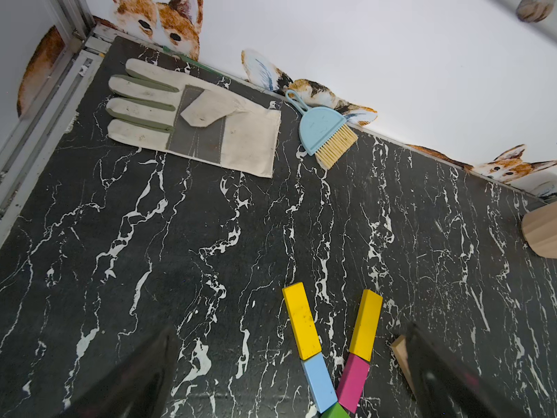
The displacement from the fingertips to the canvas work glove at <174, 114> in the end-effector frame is 0.182 m to the left, 0.041 m up and 0.314 m forward.
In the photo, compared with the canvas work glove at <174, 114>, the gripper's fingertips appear lower.
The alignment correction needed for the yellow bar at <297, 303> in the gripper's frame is 0.005 m to the right and 0.178 m down.
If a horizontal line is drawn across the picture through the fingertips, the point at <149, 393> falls below it.
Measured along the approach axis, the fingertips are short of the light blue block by 0.107 m.
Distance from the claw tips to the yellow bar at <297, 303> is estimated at 0.247 m.
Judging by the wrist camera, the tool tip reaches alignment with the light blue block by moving down.
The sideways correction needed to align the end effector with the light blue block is 0.039 m to the right.
